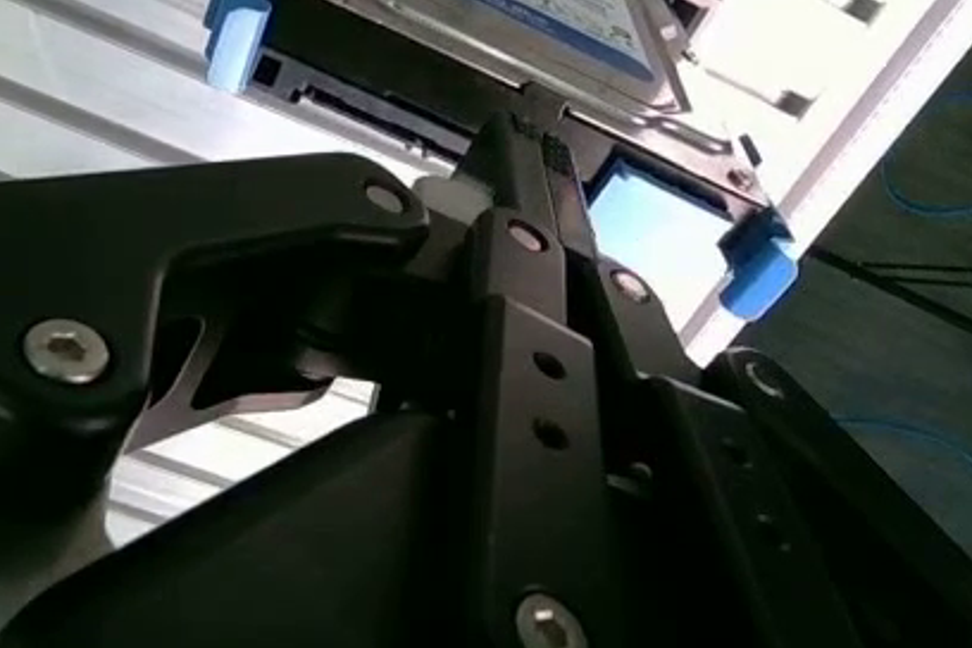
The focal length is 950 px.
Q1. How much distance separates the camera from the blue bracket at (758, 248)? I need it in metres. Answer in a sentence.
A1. The distance from the camera to the blue bracket at (758, 248) is 0.180 m.

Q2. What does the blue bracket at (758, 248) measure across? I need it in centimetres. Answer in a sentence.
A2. The breadth of the blue bracket at (758, 248) is about 1.8 cm.

